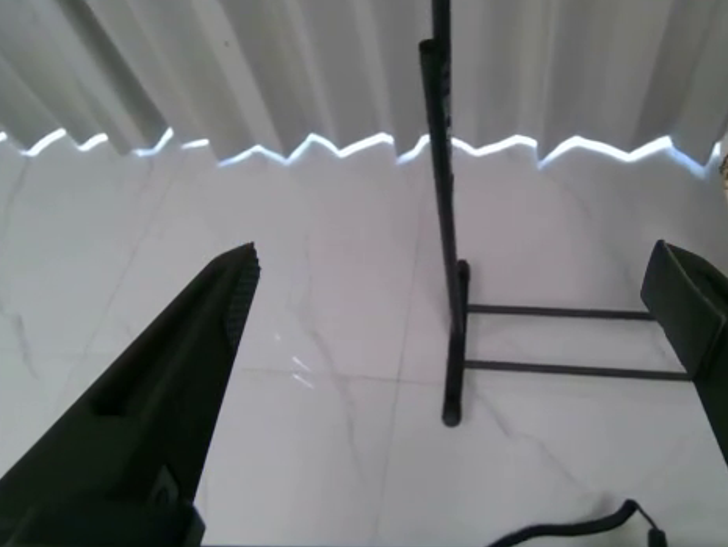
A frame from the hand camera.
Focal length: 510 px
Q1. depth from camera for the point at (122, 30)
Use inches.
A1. 55.1

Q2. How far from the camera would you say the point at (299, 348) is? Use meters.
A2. 1.218

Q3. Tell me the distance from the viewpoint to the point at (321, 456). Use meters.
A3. 1.071

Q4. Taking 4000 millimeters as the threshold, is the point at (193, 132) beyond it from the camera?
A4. No.

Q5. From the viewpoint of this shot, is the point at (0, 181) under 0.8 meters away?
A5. No.

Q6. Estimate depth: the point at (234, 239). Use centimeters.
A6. 141.8

